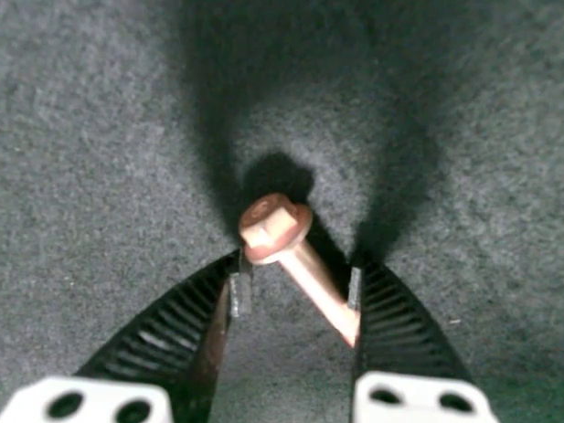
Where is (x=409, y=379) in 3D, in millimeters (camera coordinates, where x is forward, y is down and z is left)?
(80, 32, -24)

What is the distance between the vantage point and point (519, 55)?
8.9 cm

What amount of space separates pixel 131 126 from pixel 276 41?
4.5cm

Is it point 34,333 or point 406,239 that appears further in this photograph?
point 34,333

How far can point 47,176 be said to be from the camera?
4.93 inches

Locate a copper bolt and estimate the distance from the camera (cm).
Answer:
[294, 259], 11.6 cm

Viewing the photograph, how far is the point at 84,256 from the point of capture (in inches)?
5.40

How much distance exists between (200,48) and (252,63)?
0.043ft

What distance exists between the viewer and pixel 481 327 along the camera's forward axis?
12.5 centimetres

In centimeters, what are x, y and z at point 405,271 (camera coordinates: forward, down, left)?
(12.0, 1.7, -3.5)

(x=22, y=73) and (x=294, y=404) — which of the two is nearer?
(x=22, y=73)

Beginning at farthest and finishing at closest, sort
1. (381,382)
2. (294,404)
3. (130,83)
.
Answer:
1. (294,404)
2. (130,83)
3. (381,382)

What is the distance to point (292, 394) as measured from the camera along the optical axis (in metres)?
0.154

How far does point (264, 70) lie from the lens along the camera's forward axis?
3.94 inches

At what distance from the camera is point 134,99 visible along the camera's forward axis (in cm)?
10.7

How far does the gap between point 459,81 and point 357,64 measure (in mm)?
23

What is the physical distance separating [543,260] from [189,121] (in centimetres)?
10.0

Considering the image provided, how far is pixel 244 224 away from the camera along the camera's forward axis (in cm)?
11.4
